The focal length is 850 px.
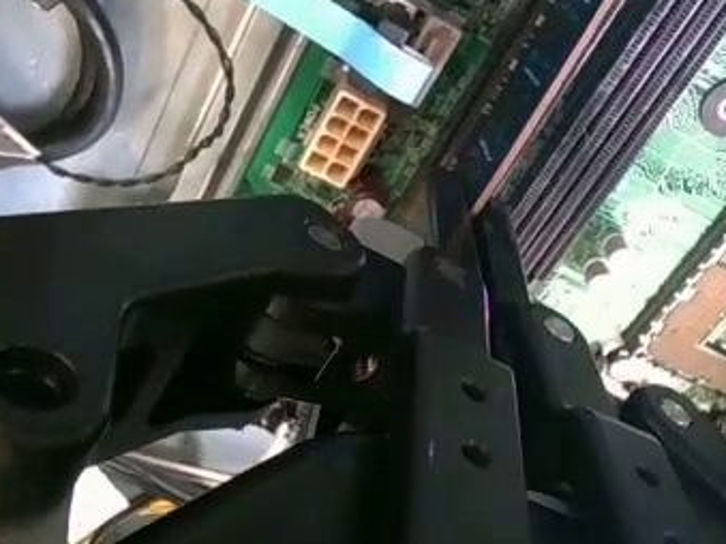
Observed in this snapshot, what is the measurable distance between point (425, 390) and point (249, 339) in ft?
0.090

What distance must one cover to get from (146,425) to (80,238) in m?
0.025

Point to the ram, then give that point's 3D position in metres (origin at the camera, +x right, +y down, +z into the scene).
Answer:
(579, 48), at (0.035, -0.036, 0.134)

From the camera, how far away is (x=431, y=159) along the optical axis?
170 mm

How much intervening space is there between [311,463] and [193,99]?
0.118m

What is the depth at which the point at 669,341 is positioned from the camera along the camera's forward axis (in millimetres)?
193

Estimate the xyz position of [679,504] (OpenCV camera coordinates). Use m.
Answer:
(0.033, 0.024, 0.086)

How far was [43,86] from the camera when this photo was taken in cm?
18.6

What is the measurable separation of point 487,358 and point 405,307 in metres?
0.015

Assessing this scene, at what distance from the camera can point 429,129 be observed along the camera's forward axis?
0.168 metres

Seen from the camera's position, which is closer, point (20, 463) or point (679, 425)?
point (20, 463)

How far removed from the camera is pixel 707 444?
0.110 metres

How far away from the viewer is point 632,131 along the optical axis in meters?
0.163

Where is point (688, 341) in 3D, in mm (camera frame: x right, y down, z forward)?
(76, 16, 193)

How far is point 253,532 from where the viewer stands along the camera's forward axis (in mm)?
73

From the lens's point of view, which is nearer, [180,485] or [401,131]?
[401,131]

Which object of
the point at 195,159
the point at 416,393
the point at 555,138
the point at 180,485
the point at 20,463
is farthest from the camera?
the point at 180,485

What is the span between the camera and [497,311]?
0.405 feet
